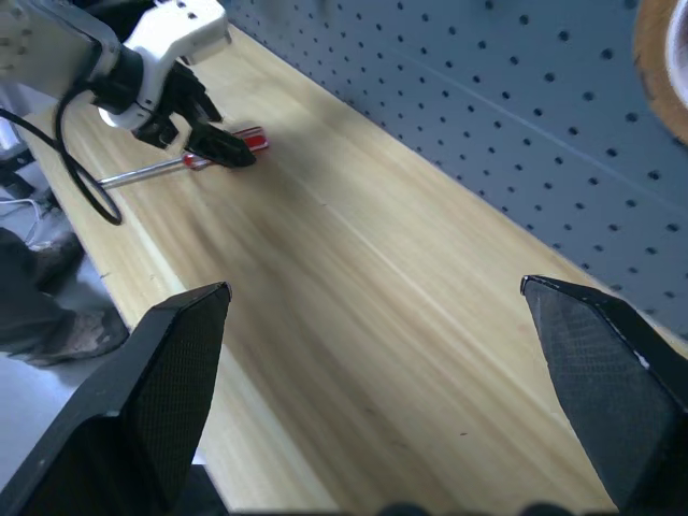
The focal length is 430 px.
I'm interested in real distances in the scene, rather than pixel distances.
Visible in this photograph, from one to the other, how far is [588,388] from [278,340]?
9.93 inches

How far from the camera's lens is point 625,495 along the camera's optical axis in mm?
69

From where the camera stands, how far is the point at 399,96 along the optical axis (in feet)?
1.162

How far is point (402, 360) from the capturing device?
0.294 meters

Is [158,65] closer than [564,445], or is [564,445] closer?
[564,445]

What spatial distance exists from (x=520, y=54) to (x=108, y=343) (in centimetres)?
100.7

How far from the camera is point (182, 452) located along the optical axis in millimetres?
74

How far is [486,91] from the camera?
275 millimetres

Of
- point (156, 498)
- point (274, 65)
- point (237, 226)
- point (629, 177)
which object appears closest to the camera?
point (156, 498)

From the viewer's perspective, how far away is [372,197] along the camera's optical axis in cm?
36.7

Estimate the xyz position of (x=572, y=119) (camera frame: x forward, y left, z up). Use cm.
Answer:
(23.9, -13.1, 7.8)

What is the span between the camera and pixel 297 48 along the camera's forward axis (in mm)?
443

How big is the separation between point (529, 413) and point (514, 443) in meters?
0.022

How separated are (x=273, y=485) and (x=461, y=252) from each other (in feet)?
0.695

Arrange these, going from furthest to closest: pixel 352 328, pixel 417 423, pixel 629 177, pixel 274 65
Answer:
pixel 274 65 → pixel 352 328 → pixel 417 423 → pixel 629 177

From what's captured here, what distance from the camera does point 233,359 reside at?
1.008ft

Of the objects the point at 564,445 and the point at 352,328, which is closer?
the point at 564,445

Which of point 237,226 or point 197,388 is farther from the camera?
point 237,226

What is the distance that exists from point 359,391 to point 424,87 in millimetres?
229

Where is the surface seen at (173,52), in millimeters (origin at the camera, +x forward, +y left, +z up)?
(295, 117, 145)

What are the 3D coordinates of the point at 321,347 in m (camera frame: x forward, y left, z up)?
(0.305, 0.013, -0.065)

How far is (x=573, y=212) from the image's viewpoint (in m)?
0.282

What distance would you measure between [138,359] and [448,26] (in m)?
0.275
